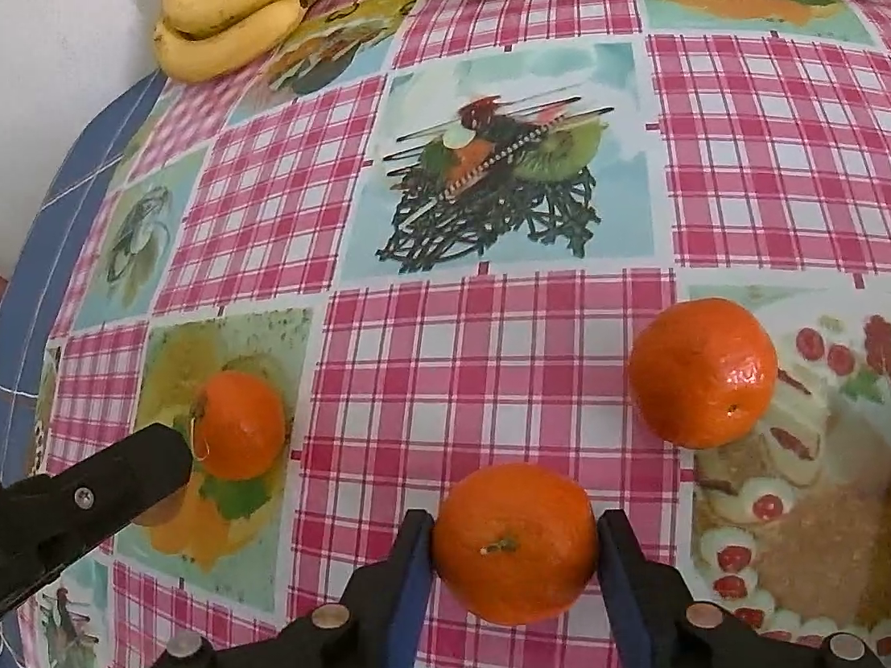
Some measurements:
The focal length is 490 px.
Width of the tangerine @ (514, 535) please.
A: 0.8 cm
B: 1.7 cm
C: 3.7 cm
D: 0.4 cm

C: 3.7 cm

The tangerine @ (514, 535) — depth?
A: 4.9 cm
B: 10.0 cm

B: 10.0 cm

